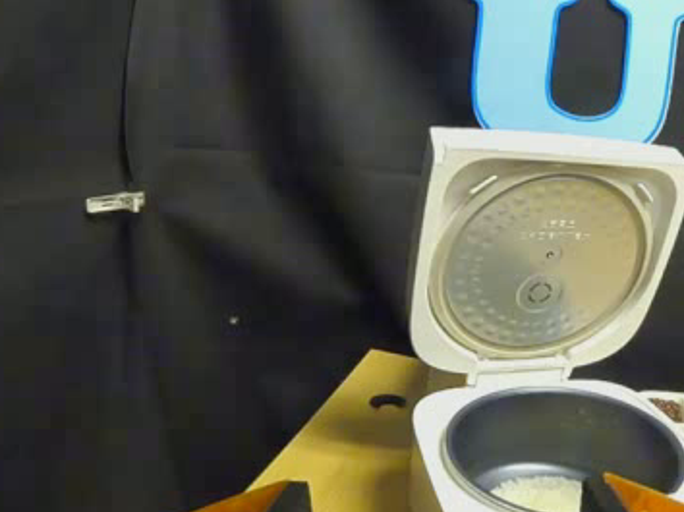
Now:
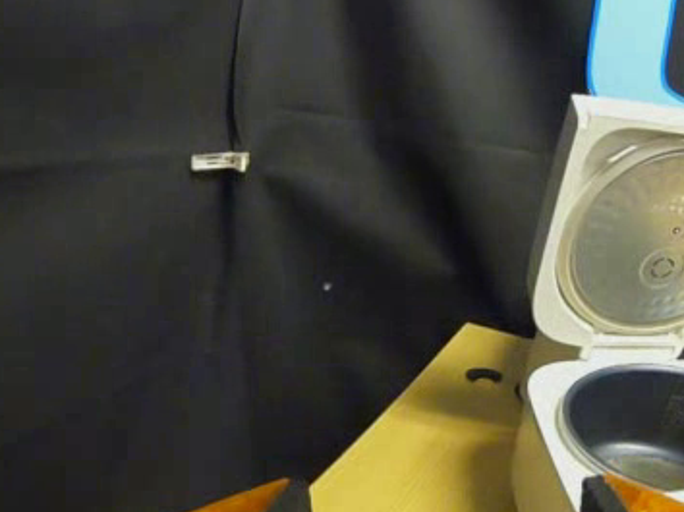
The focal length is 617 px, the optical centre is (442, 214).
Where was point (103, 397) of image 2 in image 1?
[24, 440]
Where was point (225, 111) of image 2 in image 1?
[117, 152]
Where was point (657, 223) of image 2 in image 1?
[529, 249]
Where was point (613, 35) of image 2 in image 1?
[496, 55]
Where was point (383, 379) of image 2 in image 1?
[297, 407]
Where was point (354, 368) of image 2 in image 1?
[269, 396]
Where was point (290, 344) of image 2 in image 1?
[203, 378]
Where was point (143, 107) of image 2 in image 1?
[38, 152]
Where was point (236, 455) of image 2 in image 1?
[161, 484]
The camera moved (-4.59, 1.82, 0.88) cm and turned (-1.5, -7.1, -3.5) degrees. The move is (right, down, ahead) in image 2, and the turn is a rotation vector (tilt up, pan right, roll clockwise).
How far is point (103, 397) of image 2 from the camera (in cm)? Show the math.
Match in image 1: (24, 440)
Lens distortion: too large to triangulate
Estimated depth ~ 74.3 cm
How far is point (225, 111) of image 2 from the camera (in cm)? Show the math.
Match in image 1: (117, 152)
Lens distortion: too large to triangulate
Estimated depth ~ 89.1 cm
